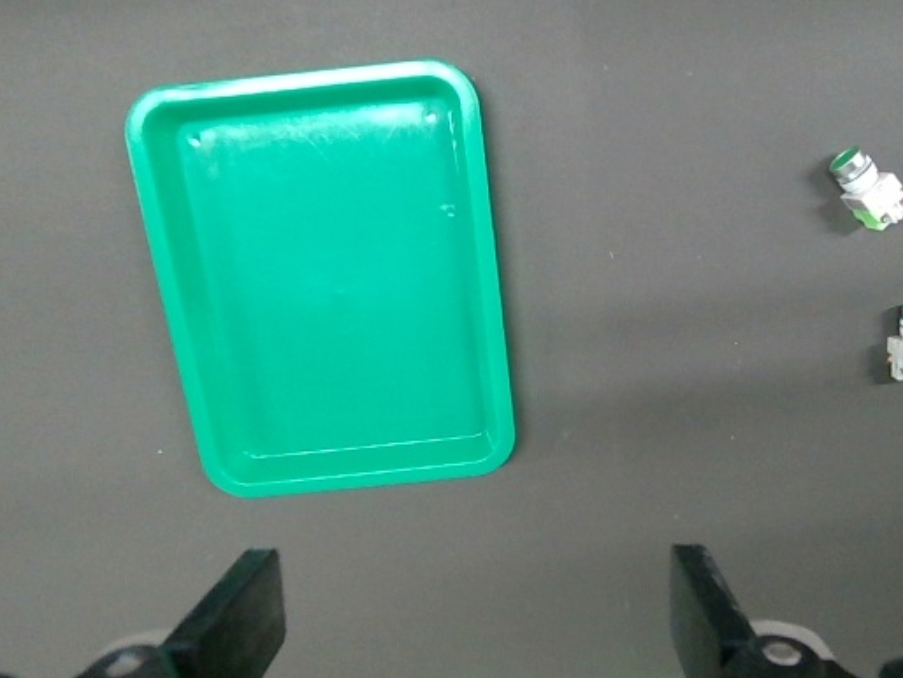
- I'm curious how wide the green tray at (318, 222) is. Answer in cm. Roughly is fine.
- 26 cm wide.
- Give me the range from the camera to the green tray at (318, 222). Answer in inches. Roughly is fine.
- Somewhere near 22 in.
